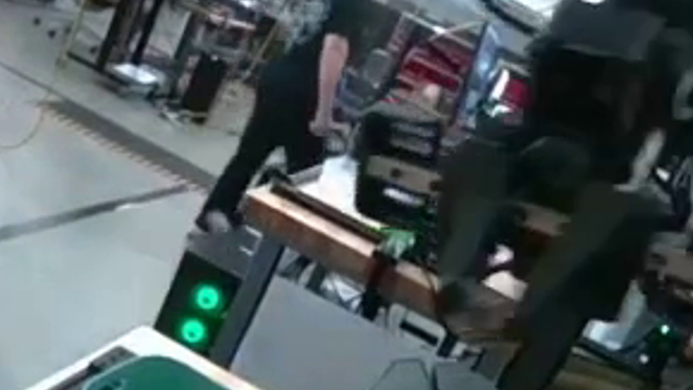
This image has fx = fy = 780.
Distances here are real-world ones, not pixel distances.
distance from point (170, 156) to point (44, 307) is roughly 2.4 meters
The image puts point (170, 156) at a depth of 5.0 meters.
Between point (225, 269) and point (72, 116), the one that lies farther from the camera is point (72, 116).
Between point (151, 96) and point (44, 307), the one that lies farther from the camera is point (151, 96).
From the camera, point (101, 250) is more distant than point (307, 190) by 1.3 meters.
